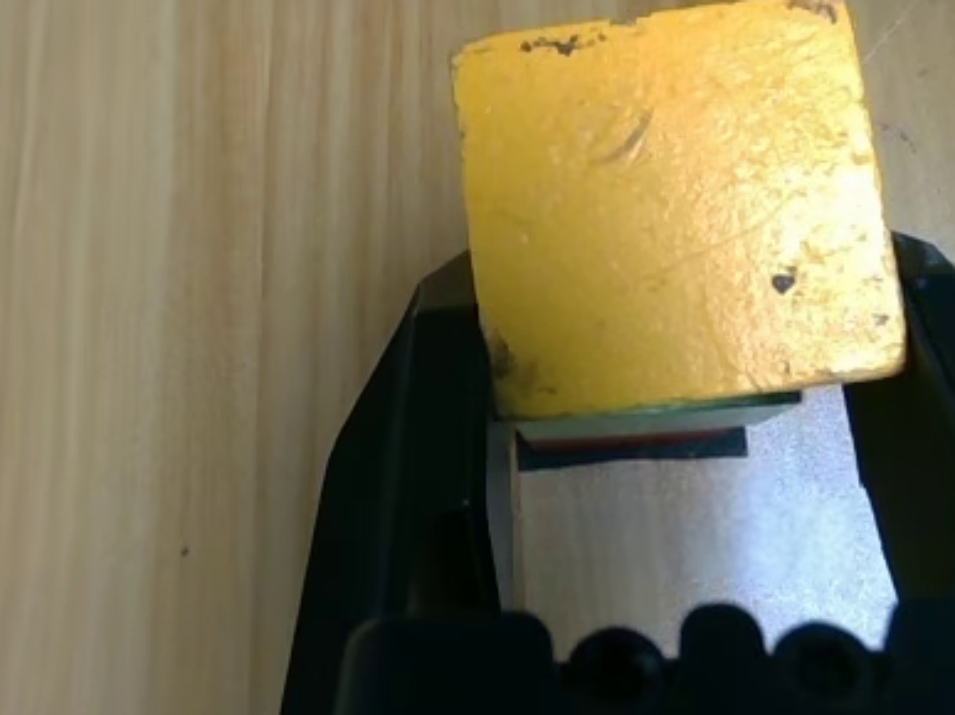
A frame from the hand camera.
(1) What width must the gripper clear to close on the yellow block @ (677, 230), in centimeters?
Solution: around 4.4 centimetres
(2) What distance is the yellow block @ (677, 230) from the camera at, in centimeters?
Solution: around 10.4 centimetres
